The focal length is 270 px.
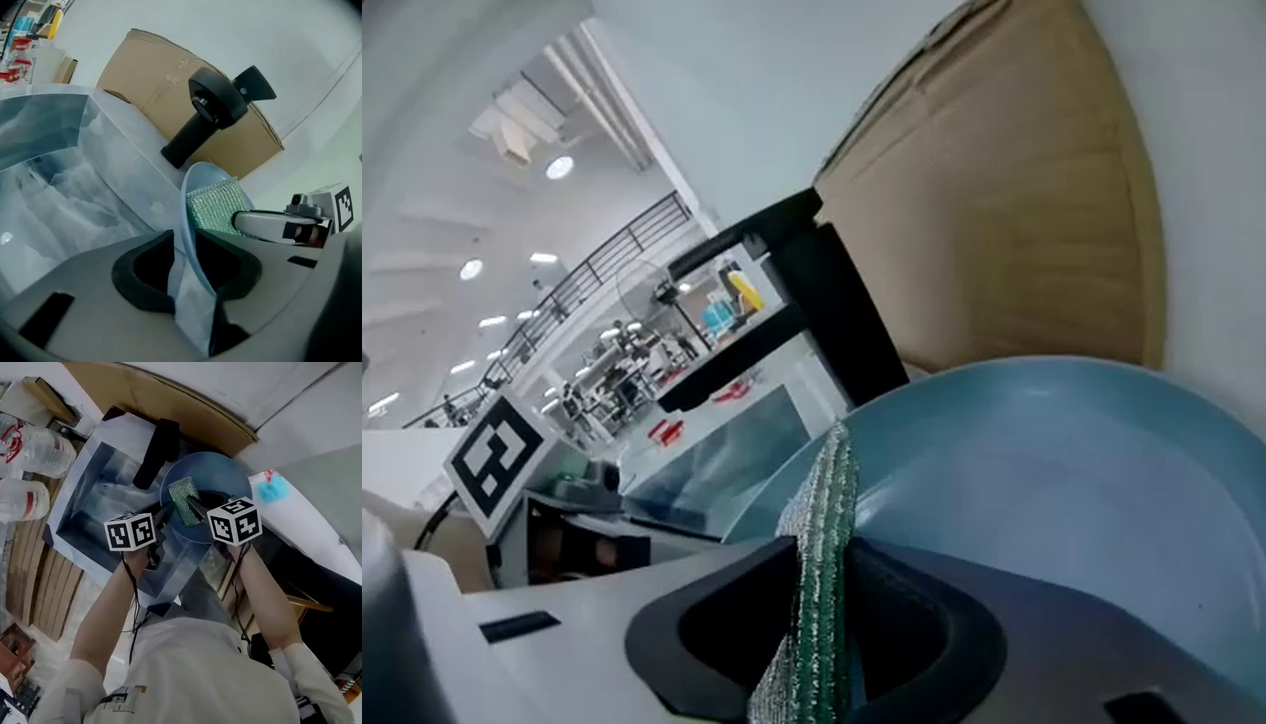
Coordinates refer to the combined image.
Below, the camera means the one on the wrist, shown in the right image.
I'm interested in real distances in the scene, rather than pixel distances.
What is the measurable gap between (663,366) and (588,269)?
3037mm

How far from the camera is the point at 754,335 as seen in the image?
0.167 meters

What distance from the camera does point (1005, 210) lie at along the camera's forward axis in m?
0.110

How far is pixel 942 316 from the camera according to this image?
0.206 m

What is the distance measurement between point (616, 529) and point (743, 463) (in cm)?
32.1

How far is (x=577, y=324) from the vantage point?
4.539m

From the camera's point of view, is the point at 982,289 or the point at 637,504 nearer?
the point at 982,289

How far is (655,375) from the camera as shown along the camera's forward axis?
12.976 feet

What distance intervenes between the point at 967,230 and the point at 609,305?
20.355 ft

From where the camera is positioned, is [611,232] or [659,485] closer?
[659,485]

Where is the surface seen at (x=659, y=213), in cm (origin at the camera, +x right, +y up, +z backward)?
(-304.8, 298.9, -488.2)

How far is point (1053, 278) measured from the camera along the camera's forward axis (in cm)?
10.3

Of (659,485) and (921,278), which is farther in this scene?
(659,485)

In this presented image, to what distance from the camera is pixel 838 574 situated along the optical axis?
80 millimetres

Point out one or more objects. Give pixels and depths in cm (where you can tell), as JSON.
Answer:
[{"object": "plate", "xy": [1071, 499]}, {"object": "scrubber", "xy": [818, 573], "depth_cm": 8.1}]

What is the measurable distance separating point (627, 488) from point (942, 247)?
0.543m

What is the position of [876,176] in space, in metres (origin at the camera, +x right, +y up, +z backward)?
(0.044, 0.139, -0.187)

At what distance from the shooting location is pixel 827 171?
0.248m
